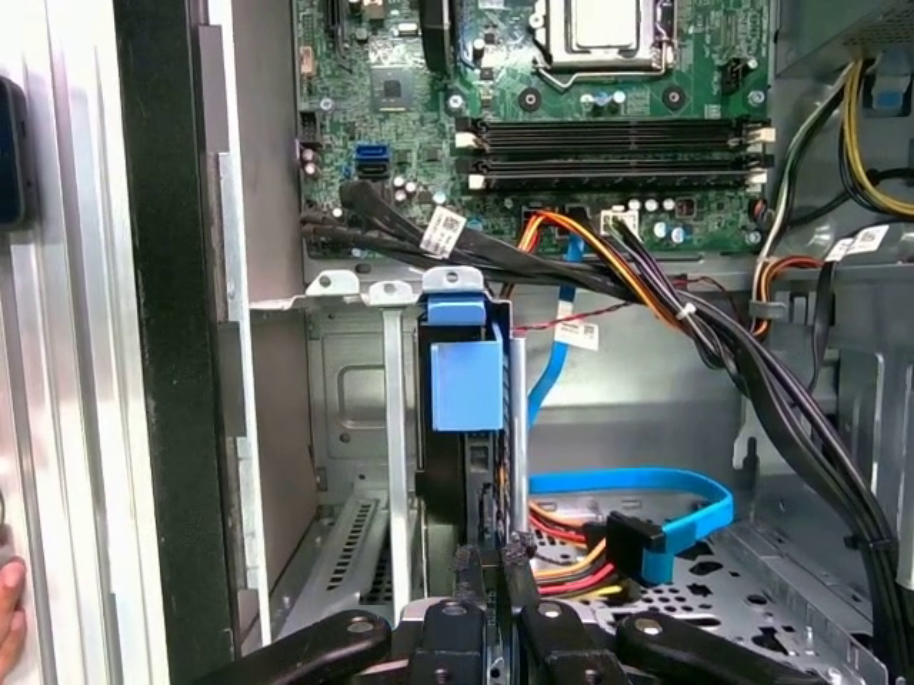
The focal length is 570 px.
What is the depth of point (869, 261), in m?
0.223
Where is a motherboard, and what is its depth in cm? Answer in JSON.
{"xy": [496, 110], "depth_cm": 29.0}
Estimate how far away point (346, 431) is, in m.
0.322
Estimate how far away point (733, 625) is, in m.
0.218
